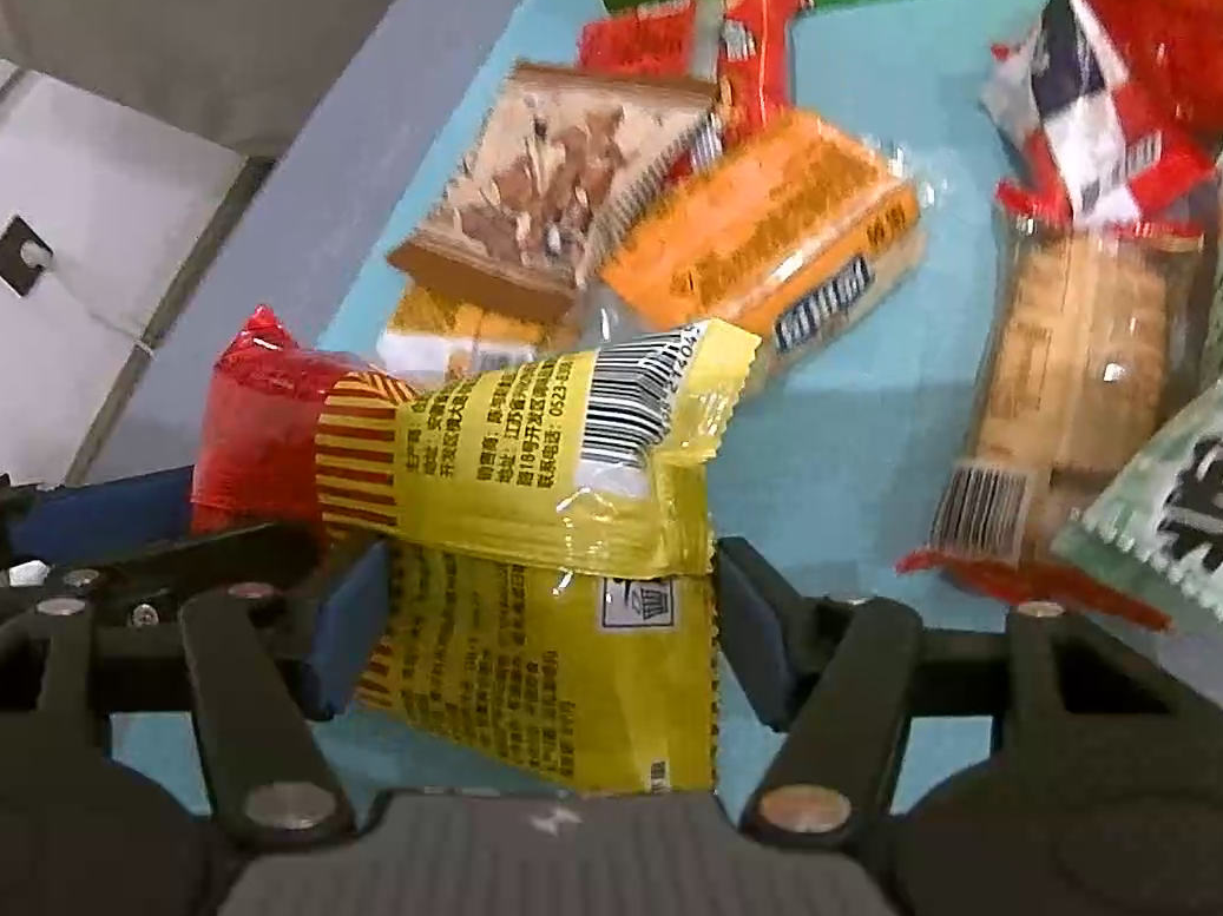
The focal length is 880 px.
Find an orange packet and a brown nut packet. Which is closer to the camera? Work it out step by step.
Orange packet: pixel (796, 232), depth ~ 18.8 cm
Brown nut packet: pixel (573, 152), depth ~ 24.1 cm
Depths: 18.8 < 24.1
Closer: orange packet
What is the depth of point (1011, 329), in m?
0.165
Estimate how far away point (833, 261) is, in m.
0.187
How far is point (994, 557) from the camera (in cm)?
14.2
